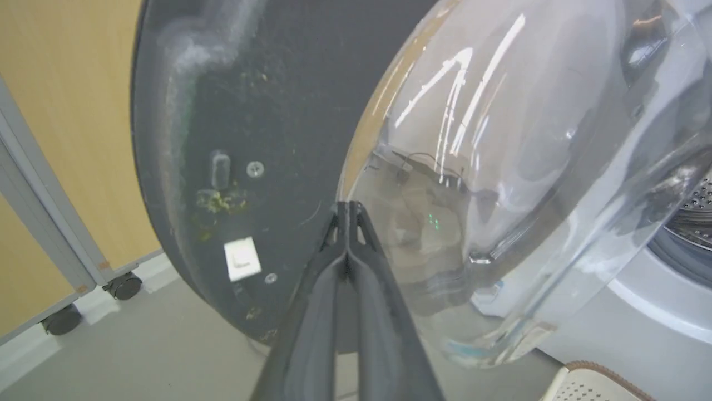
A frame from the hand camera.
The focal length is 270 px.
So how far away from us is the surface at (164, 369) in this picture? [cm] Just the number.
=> 51.1
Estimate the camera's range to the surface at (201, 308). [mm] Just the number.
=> 631
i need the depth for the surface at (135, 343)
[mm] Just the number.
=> 554
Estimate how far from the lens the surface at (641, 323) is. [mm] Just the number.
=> 395
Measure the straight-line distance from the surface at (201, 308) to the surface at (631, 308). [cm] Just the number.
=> 83.4
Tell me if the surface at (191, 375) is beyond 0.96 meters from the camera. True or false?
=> False.
